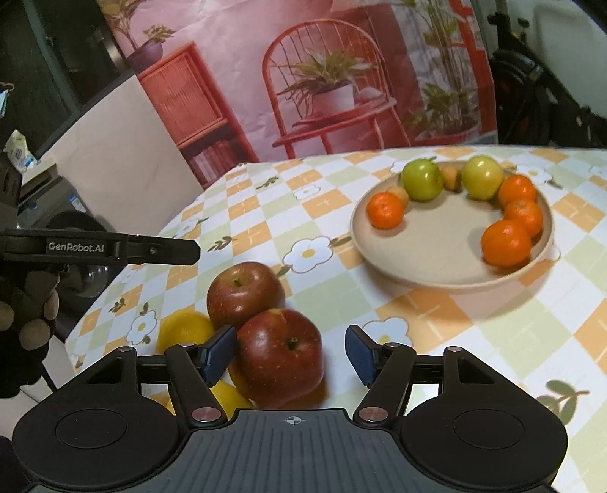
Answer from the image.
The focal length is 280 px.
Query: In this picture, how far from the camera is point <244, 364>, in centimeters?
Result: 15.5 cm
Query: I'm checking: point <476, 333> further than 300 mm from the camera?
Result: no
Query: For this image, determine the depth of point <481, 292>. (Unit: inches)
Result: 7.0 in
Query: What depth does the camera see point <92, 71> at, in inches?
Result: 34.1 in
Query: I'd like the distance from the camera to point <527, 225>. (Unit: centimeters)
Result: 16.4 cm
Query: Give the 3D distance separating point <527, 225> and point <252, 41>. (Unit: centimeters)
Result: 85.5 cm
